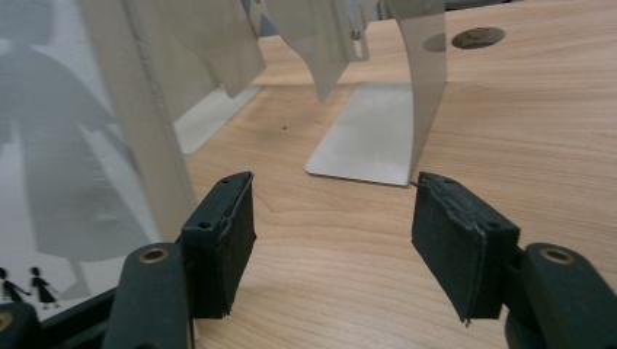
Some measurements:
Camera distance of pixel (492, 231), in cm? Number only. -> 6.6
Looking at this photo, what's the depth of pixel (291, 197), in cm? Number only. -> 23.7
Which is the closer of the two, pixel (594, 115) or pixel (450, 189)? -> pixel (450, 189)
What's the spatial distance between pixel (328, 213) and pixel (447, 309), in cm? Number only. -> 9.2
